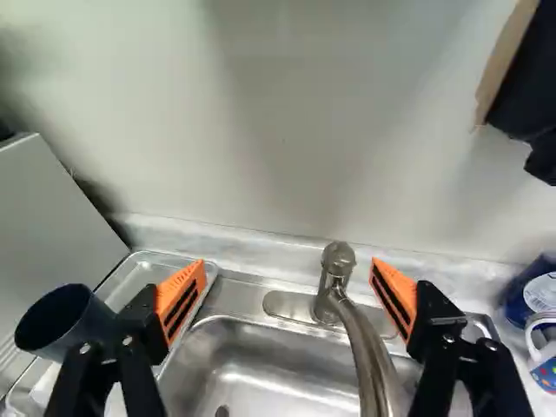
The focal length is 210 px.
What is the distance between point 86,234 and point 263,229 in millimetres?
344

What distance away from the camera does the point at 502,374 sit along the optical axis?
8.5cm

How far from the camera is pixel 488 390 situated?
85 mm

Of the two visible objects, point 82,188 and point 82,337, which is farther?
point 82,188

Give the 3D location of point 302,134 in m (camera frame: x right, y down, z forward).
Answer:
(0.023, -0.118, 0.299)

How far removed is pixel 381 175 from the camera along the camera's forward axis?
0.316 m

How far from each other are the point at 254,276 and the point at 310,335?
6.73 inches

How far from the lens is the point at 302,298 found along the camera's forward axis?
425 mm

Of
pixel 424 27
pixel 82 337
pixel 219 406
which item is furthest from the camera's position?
pixel 219 406

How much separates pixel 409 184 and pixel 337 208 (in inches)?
4.59

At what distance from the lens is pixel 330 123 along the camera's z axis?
283 mm

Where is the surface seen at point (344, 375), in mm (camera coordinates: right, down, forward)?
(124, 340, 438)

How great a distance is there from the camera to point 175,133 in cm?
34.0

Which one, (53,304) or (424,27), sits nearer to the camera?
(424,27)

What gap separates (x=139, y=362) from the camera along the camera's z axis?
3.68 inches

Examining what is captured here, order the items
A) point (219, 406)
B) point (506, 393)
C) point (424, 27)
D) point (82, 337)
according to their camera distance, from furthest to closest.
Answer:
point (219, 406), point (82, 337), point (424, 27), point (506, 393)

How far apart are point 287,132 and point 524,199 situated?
1.191 ft

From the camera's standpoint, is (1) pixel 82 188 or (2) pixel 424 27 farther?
(1) pixel 82 188

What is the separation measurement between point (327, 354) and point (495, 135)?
1.424 feet

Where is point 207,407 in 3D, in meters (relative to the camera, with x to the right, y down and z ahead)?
(-0.173, 0.417, 0.445)

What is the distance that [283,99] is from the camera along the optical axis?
274 millimetres

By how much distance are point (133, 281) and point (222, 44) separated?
0.512 m

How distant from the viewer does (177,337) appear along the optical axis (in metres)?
0.367
